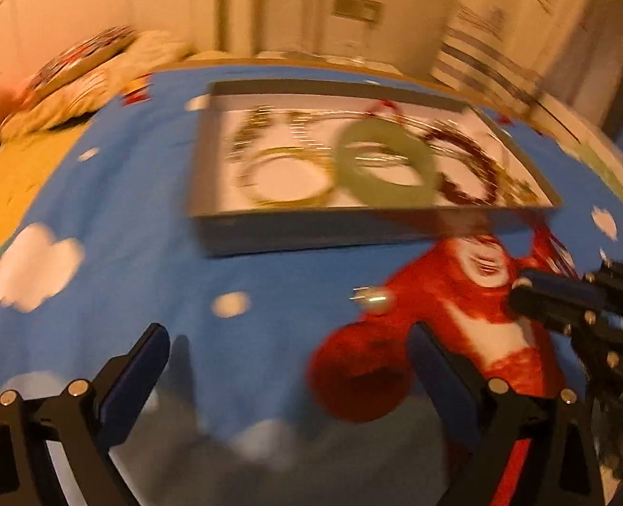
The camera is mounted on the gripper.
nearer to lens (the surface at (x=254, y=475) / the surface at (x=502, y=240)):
surface at (x=254, y=475)
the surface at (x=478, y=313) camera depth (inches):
5.8
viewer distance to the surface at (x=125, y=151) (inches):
7.4
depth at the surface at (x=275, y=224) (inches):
5.3
